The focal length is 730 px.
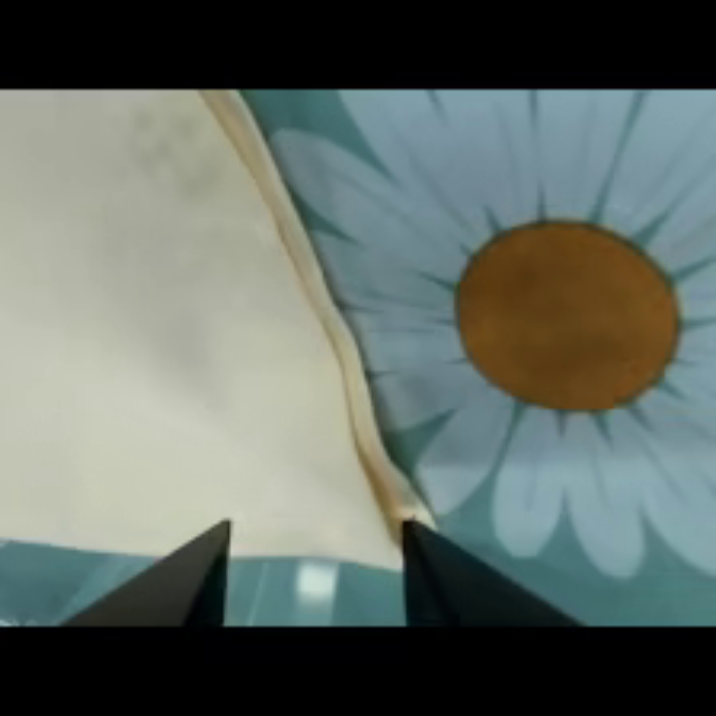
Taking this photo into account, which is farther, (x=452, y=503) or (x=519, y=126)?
(x=452, y=503)

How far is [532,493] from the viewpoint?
6.20 inches

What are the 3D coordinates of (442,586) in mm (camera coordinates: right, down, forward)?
(28, 40, 154)

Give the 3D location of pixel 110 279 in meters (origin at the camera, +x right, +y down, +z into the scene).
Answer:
(-0.046, -0.027, 0.167)

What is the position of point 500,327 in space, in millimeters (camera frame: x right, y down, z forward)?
(35, -13, 136)

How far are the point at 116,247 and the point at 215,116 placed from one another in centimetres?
4.1

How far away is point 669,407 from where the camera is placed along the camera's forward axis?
13.2cm

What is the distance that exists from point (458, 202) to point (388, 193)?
0.042ft

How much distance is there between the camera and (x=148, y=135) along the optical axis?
0.14 m

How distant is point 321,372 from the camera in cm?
15.9

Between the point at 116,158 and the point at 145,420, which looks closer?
the point at 116,158

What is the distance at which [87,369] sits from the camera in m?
0.19

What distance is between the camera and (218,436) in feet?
0.60

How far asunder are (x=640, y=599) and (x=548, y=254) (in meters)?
0.09

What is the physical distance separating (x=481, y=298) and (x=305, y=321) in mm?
37

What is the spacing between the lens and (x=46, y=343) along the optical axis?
0.19 metres

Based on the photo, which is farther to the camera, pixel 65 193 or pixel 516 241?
pixel 65 193

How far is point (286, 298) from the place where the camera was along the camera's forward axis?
151 millimetres

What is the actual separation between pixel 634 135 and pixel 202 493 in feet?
0.44

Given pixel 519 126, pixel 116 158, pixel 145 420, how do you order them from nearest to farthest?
pixel 519 126, pixel 116 158, pixel 145 420

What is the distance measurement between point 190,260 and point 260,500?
0.222 feet

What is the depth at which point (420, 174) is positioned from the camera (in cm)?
12.6

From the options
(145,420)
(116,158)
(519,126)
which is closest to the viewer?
(519,126)
